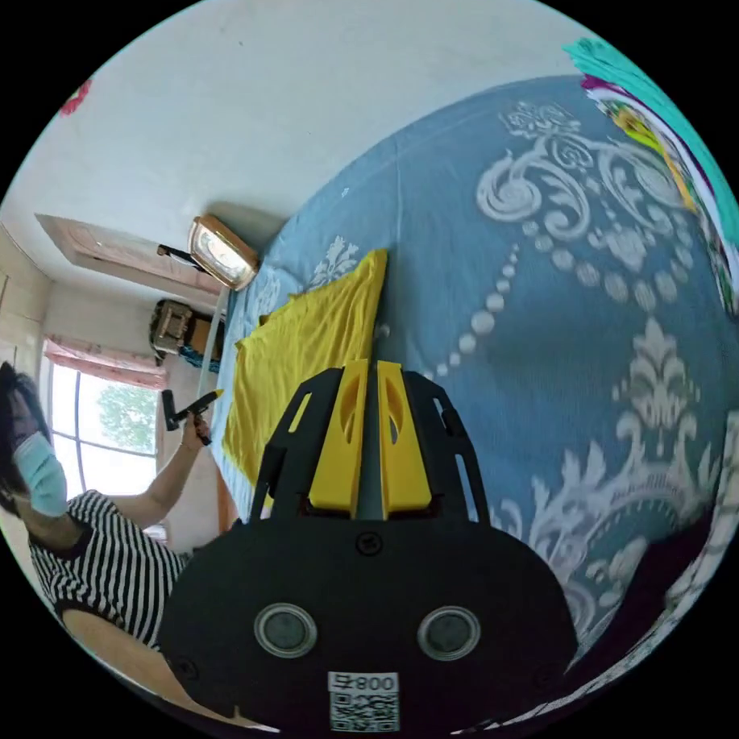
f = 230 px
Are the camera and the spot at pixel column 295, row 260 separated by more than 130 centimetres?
No

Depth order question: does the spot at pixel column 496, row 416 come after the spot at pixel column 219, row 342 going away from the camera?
No

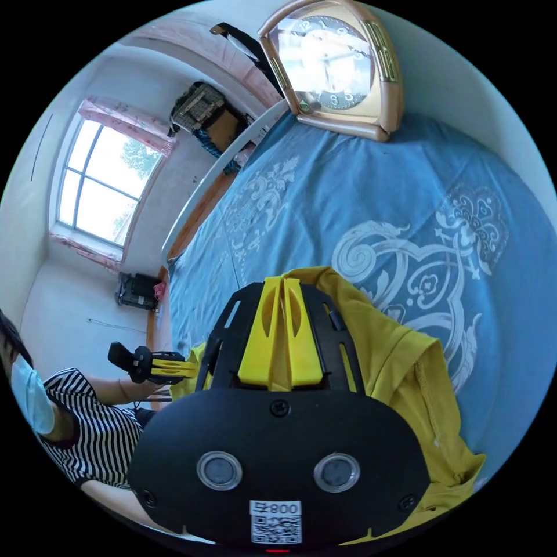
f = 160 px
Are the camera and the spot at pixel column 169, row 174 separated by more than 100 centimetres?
Yes

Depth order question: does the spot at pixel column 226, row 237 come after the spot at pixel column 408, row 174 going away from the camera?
Yes

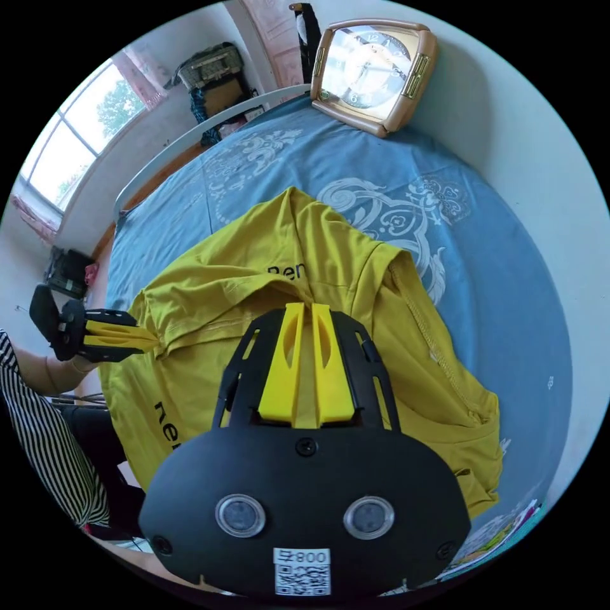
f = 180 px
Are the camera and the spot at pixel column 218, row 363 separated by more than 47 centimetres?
No

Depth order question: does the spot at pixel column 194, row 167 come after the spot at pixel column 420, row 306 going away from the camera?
Yes

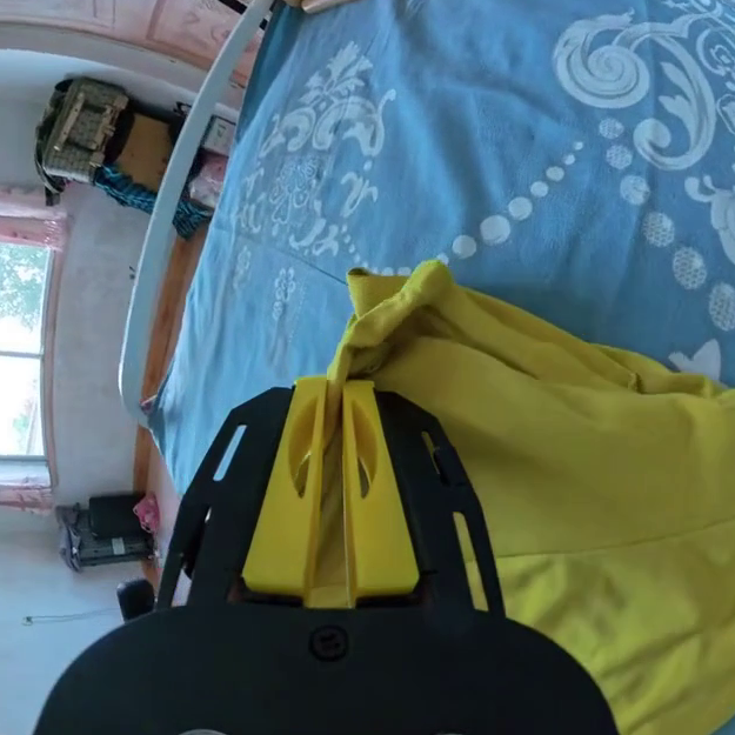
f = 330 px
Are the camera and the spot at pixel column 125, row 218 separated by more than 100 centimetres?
Yes

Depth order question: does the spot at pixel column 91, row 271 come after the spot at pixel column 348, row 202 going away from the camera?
Yes

